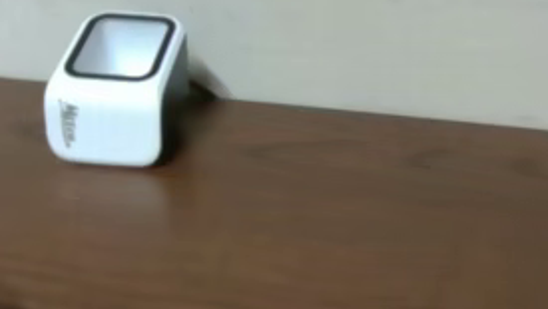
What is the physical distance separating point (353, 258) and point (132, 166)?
0.20 metres

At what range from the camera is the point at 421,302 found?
0.36 meters

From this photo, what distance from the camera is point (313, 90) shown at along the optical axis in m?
0.62

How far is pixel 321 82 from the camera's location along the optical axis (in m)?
0.61

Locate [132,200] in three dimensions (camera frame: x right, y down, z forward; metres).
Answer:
(-0.097, 0.033, 0.470)

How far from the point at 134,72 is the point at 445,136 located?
0.26m

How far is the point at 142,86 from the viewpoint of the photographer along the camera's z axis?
19.15 inches

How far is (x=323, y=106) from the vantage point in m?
0.62

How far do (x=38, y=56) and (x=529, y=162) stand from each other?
18.57 inches

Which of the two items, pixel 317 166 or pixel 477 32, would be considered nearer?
pixel 317 166

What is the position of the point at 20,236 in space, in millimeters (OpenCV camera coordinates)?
(-158, 53, 429)

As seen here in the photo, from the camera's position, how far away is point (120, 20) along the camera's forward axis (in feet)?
1.79

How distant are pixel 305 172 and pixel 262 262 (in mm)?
121

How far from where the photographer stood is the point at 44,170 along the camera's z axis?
506mm

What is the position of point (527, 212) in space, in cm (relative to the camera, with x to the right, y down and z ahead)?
(18.4, 4.2, 45.0)

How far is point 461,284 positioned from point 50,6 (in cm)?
46.4

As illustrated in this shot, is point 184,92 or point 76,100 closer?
point 76,100

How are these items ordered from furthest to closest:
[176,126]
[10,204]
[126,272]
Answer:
[176,126] → [10,204] → [126,272]

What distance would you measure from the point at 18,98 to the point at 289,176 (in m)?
0.28

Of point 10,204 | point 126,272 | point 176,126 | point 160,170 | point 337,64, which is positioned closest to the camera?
point 126,272

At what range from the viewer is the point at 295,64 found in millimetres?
612

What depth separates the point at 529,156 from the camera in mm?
528

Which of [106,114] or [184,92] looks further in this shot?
[184,92]
